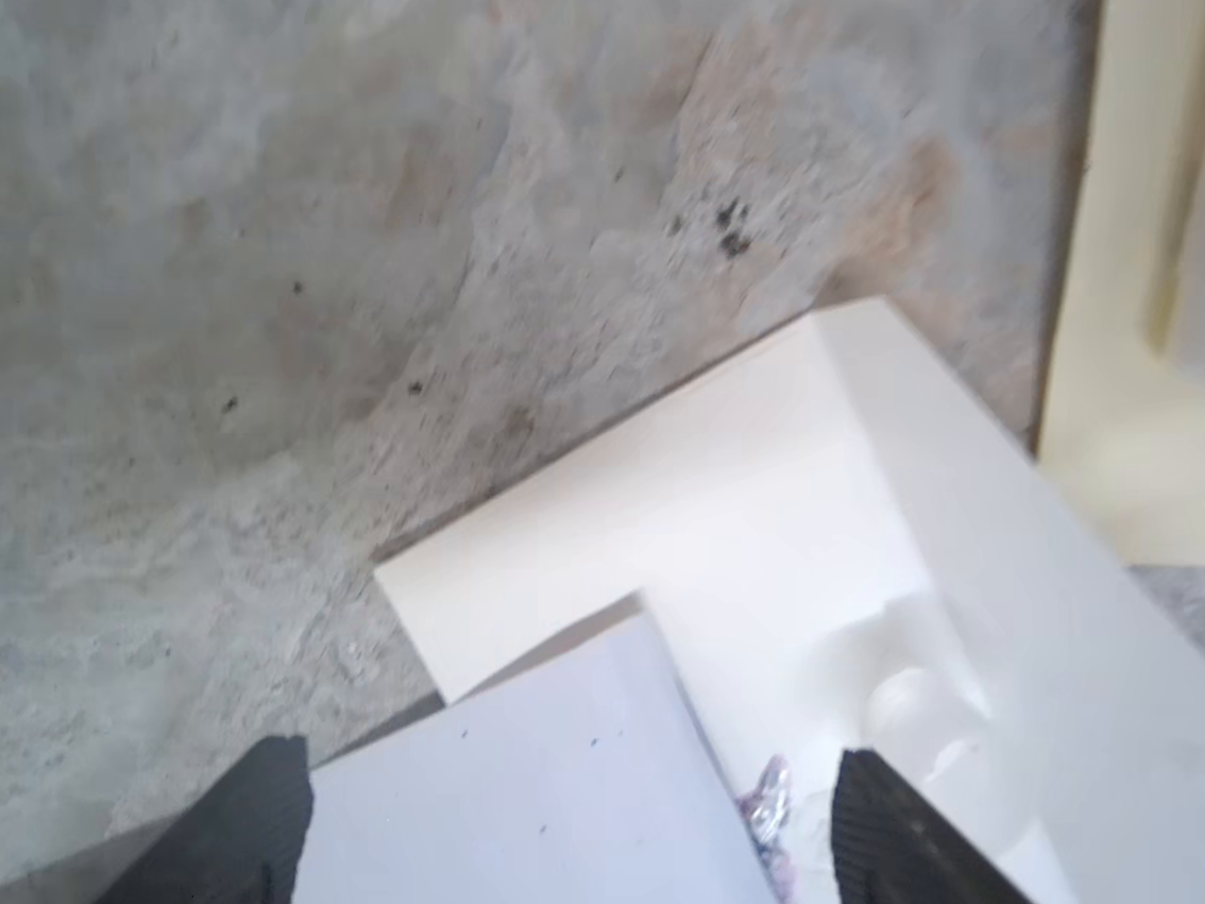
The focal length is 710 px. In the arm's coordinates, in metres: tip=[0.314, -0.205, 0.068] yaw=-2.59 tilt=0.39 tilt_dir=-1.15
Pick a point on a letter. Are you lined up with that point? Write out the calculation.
Letter: pixel (468, 856)
Spot straight below the gripper: (548, 581)
Error right in the image ≈ -0.019 m
Error up in the image ≈ -0.061 m
Image right, in the arm's axes = (cos(yaw), sin(yaw)) = (cos(-2.59), sin(-2.59)) = (-0.852, -0.524)
Image up, in the arm's axes = (-sin(yaw), cos(yaw)) = (0.524, -0.852)
Move = error right × image right + error up × image up = -0.019 × (-0.852, -0.524) + (-0.061) × (0.524, -0.852) = (-0.016, 0.062) m
New position = tip + move = (0.314, -0.205) + (-0.016, 0.062) = (0.298, -0.143) m
Distance to move = √((-0.016)² + 0.062²) = 0.064 m
Lined up (within 0.02 m)? 0.064 ≥ 0.02, so no
